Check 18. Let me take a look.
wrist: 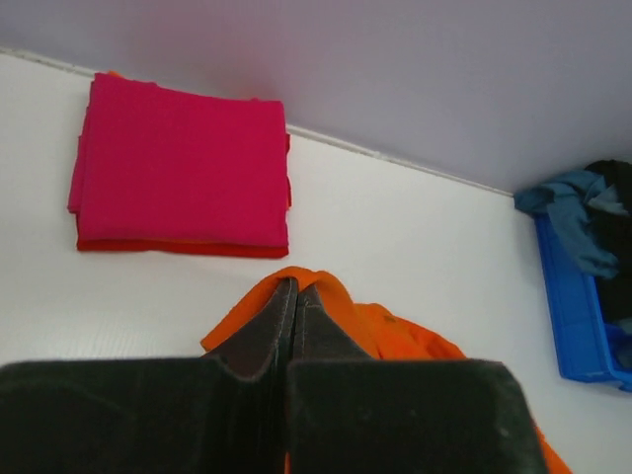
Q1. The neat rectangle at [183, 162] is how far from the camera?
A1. 483 millimetres

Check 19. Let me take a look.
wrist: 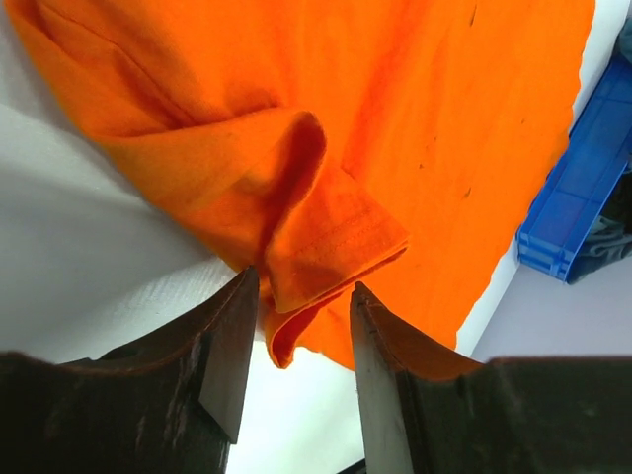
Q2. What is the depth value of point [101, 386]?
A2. 46 millimetres

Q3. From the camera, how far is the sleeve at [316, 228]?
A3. 154 millimetres

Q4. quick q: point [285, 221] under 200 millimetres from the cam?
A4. Yes

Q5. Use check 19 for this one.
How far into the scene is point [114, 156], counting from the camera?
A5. 97 millimetres

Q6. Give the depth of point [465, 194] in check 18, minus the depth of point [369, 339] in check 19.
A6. 623 millimetres

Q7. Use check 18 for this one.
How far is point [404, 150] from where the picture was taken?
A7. 679 millimetres

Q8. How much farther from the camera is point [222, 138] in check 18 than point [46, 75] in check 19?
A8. 430 millimetres

